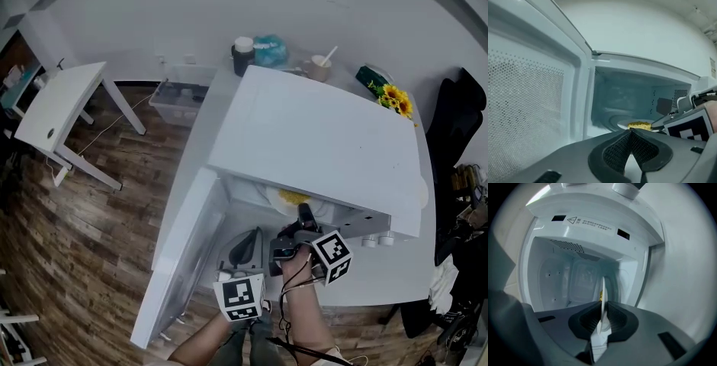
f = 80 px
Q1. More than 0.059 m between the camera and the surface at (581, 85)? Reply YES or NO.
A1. YES

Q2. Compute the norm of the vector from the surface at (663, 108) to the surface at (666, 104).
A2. 0.029 m

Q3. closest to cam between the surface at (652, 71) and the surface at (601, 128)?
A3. the surface at (652, 71)

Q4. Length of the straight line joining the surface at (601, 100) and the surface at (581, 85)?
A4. 0.301 m

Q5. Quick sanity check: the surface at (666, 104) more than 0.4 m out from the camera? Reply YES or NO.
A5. NO

